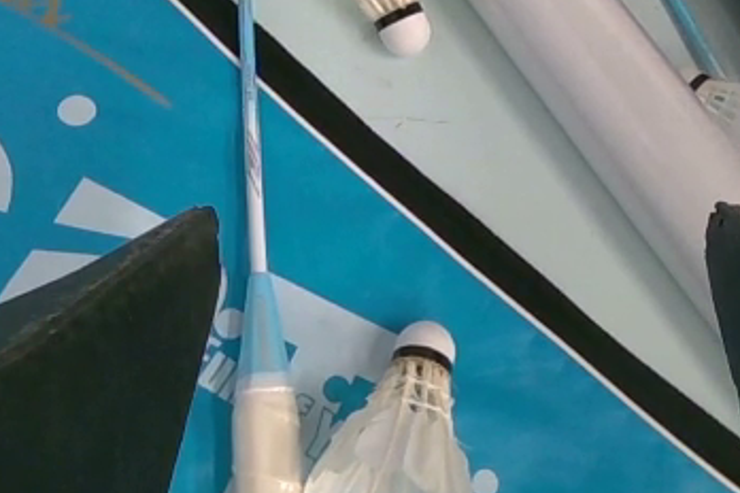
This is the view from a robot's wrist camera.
If this photo were rotated 180 degrees, would the blue cover located at <5, 98> end up left of centre? no
To slide the blue cover located at <5, 98> to the horizontal centre of the photo, which way should it move, right or left? right
